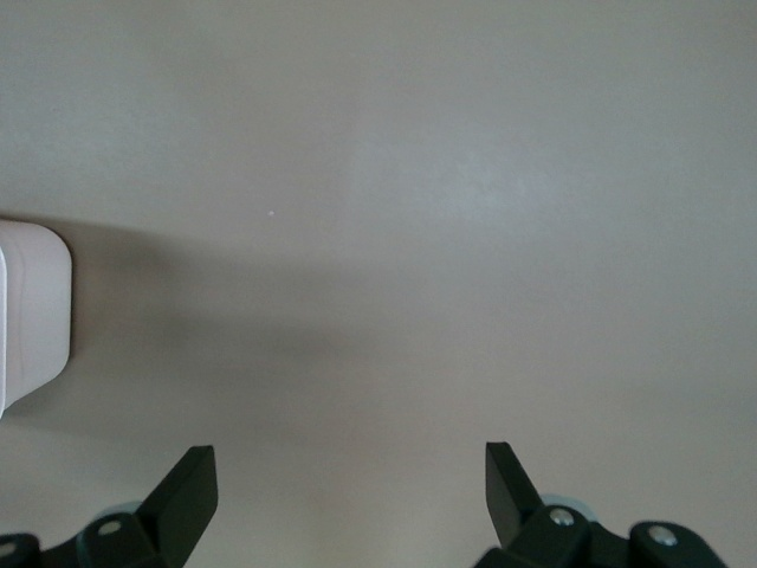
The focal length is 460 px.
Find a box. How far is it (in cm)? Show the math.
Pixel: (33, 314)
Edge pixels: (36, 225), (36, 388)
Span in pixels = 388 - 225 = 163 px
True span ≈ 18.3 cm
Depth = focal length · true span / span in pixels = 460 · 18.3 / 163 = 51.6 cm
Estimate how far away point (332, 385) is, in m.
0.572
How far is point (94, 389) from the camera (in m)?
0.581
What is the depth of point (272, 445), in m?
0.586
